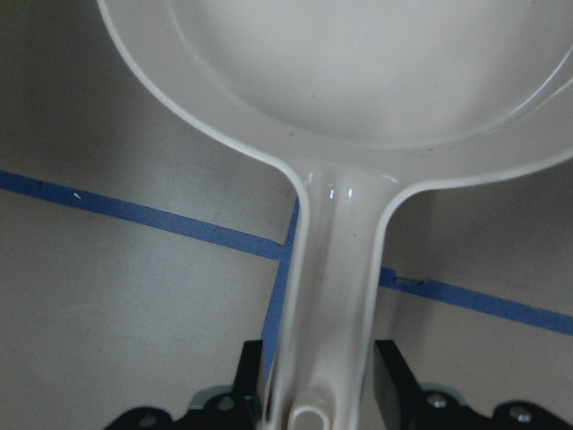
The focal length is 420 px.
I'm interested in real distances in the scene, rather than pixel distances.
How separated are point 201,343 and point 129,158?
0.347ft

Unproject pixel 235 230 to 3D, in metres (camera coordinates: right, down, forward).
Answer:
(-0.027, 0.007, 0.214)

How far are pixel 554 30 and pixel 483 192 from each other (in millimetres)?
76

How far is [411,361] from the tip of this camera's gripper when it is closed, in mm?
81

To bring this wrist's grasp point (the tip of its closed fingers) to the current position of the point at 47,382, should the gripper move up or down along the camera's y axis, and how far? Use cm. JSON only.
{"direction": "down", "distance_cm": 3.8}

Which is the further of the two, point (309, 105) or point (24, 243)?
point (24, 243)

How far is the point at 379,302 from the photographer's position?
21.5cm

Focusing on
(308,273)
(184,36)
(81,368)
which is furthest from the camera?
(81,368)

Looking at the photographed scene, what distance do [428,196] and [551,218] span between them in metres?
0.060

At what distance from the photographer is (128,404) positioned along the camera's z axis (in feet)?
0.779

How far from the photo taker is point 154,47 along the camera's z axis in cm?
16.6

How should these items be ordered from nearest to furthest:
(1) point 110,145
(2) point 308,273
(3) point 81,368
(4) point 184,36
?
1. (2) point 308,273
2. (4) point 184,36
3. (1) point 110,145
4. (3) point 81,368

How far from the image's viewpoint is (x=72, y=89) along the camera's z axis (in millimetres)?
208

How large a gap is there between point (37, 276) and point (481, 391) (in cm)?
24.7

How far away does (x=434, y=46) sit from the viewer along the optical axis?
0.622ft

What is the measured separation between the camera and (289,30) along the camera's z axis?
19.2cm

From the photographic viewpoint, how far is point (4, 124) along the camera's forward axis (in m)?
0.214

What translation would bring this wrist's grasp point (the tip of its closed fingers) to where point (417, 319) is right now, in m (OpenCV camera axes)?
(0.055, -0.005, 0.054)

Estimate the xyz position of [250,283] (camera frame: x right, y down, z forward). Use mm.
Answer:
(-20, 35, 219)

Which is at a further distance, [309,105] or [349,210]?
[309,105]

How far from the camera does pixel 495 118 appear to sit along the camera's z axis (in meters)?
0.189

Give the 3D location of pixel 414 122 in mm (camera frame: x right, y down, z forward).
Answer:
(59, -44, 194)

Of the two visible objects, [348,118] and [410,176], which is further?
[348,118]

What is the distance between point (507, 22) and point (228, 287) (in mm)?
183

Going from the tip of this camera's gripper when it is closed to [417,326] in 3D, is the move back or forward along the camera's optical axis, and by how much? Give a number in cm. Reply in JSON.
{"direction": "forward", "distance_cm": 5.5}

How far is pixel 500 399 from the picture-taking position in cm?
21.9

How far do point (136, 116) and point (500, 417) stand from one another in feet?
0.635
